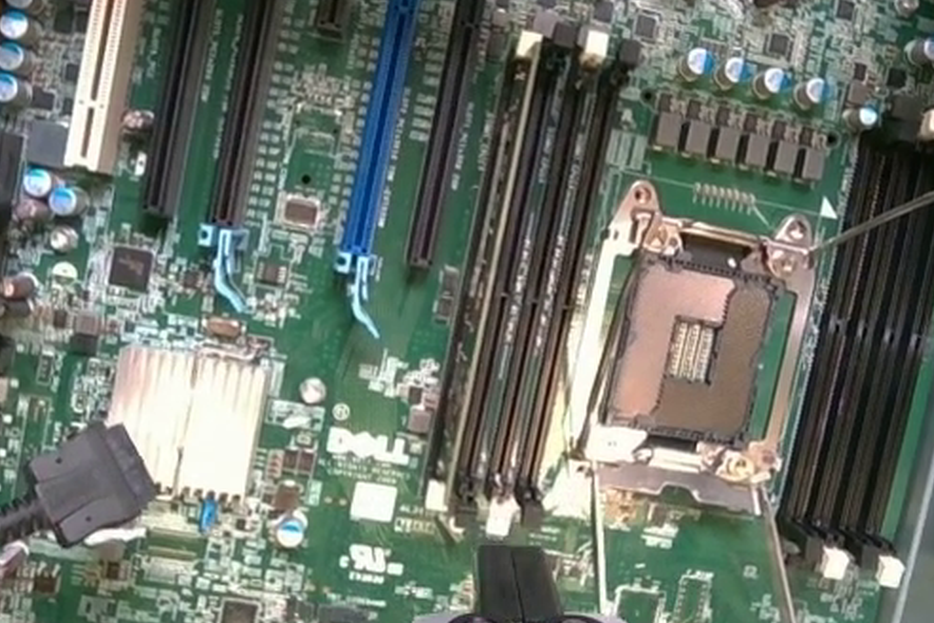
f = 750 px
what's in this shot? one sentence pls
A close view of a green Dell motherboard with an exposed CPU socket, memory slots, expansion slots, a silver finned heatsink and a black cable connector at the left edge.

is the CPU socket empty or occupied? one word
Empty

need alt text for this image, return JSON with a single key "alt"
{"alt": "Green computer motherboard with a CPU socket, rows of black memory slots, a blue expansion slot and a silver heatsink"}

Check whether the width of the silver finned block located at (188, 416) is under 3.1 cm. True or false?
False

